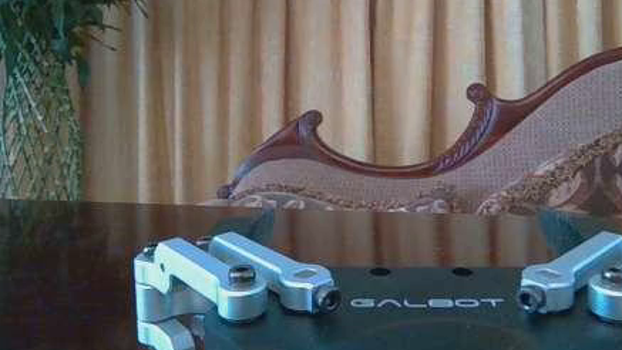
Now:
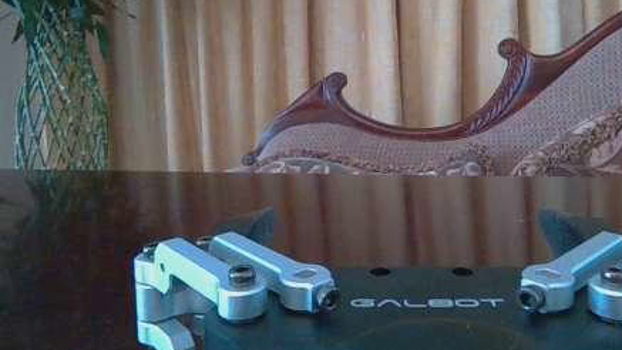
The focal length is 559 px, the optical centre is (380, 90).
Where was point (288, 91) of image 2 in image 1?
[263, 127]
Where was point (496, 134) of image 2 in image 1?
[463, 173]
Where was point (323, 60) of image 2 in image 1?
[298, 98]
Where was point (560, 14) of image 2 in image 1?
[524, 61]
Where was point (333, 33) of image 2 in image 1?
[309, 71]
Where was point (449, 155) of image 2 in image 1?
[418, 193]
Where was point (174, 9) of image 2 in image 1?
[152, 42]
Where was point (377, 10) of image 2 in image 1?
[352, 51]
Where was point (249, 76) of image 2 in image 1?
[225, 110]
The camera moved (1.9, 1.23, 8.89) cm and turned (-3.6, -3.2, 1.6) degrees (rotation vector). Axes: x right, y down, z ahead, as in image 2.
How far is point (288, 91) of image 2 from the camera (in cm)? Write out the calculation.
In image 1: (263, 127)
Lens distortion: small
Corrected for the turn = (263, 127) rotated by (3.6, 3.2, -1.6) degrees = (296, 94)
Shift in x = 296 - 288 = 8 px, too small to triangulate
Estimated depth ≈ 244.0 cm
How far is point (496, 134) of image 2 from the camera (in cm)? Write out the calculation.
In image 1: (463, 173)
Lens distortion: small
Corrected for the turn = (463, 173) rotated by (3.6, 3.2, -1.6) degrees = (496, 135)
Shift in y = 135 - 134 = 1 px, too small to triangulate
Estimated depth ≈ 164.0 cm
